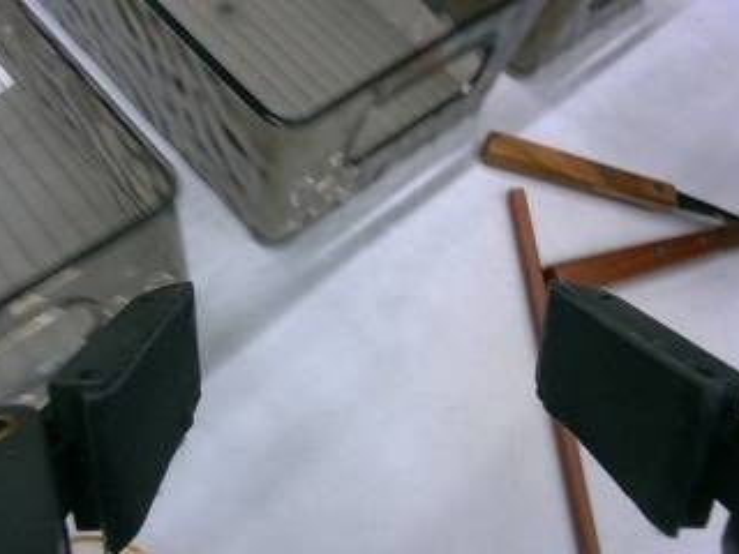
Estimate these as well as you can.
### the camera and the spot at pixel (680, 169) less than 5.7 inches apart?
No.

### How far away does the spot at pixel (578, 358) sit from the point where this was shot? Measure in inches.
3.6

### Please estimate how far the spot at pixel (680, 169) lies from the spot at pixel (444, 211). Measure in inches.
5.8

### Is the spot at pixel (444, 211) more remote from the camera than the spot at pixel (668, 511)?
Yes.

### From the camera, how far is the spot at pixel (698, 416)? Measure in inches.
2.7

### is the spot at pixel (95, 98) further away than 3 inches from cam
Yes.

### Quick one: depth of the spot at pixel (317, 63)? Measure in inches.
10.3

